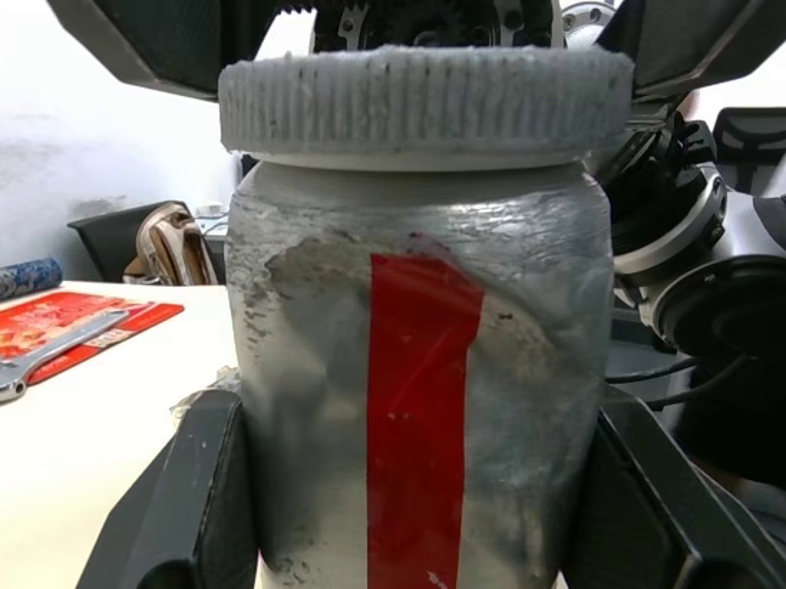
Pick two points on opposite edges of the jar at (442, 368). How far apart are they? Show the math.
Actual span: about 4.5 cm
Opposite edges: (240, 368), (603, 368)
Apparent span = 603 - 240 = 363 px
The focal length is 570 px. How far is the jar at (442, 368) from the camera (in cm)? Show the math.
Distance = focal length * actual span / apparent span = 570 * 4.5 / 363 = 7.1 cm
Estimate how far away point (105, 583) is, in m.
0.058
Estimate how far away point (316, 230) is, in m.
0.061
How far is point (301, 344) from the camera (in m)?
0.066
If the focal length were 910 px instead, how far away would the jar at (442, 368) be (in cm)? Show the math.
Distance = focal length * actual span / apparent span = 910 * 4.5 / 363 = 11.3 cm
